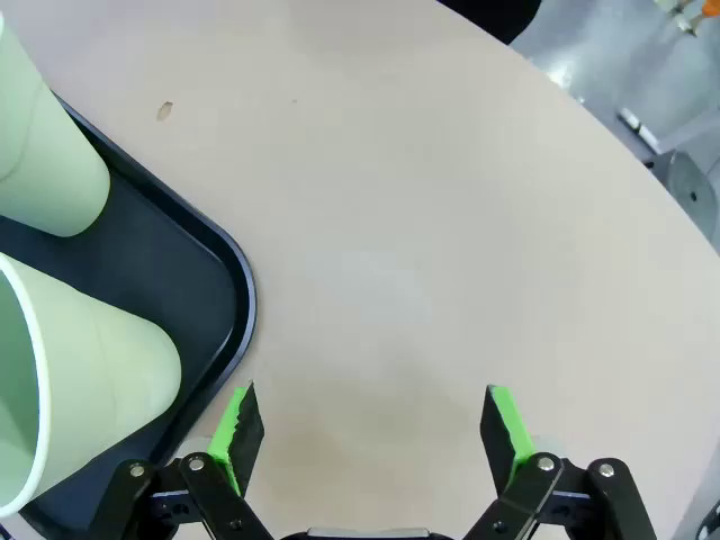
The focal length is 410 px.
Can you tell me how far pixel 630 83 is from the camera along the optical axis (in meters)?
1.174

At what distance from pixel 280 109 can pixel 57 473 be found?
0.846 feet

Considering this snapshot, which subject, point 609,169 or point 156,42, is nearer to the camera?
point 156,42

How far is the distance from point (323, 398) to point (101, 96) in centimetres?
28.6

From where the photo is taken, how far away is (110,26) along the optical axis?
26.6 centimetres

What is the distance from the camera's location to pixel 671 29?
4.113ft

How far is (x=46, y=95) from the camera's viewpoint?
0.479ft

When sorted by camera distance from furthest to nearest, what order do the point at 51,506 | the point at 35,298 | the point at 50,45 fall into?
the point at 50,45 > the point at 51,506 > the point at 35,298

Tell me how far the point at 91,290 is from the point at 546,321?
0.313 metres

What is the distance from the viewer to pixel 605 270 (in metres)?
0.281

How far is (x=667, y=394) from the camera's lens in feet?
0.896

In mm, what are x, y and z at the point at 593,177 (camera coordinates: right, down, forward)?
(194, -87, 294)

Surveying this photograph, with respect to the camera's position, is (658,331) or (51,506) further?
(658,331)

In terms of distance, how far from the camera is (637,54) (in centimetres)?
119.7

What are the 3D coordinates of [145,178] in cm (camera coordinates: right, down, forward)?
(-14.2, -6.9, 23.8)

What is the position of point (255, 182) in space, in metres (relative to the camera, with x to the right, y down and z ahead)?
(-0.069, -0.066, 0.258)

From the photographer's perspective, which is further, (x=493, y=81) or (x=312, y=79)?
(x=493, y=81)

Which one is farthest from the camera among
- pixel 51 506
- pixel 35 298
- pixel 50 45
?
pixel 50 45

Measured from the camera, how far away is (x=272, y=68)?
0.899ft

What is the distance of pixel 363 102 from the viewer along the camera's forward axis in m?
0.278

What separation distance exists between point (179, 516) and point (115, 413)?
59 mm

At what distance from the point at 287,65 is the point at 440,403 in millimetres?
265

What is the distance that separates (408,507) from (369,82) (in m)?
0.301
